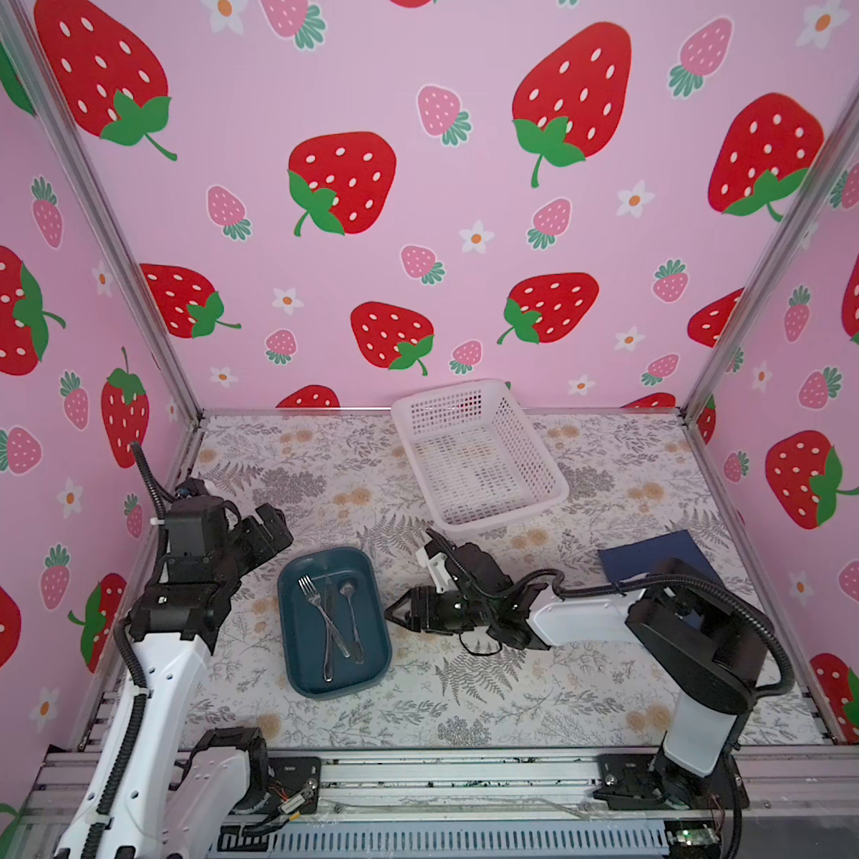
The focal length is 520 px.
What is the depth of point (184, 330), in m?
1.103
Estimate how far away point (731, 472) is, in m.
1.135
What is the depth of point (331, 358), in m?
1.179
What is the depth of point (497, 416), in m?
1.174
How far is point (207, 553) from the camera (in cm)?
57.5
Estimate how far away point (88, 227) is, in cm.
89.8
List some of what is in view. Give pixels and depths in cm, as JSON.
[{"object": "white perforated plastic basket", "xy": [478, 462], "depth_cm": 113.8}]
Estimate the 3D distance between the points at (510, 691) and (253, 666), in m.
0.426
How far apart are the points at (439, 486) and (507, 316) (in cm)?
38.3
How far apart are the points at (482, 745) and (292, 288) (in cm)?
88.5
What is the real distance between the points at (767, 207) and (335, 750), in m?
1.162
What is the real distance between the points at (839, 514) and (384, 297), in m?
0.884
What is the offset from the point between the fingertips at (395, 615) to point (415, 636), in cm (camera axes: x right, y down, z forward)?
3.3, 4.4, 2.9
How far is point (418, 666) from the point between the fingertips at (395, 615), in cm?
9.3
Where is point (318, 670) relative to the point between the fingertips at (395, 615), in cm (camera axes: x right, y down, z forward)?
-12.6, 8.7, -0.8
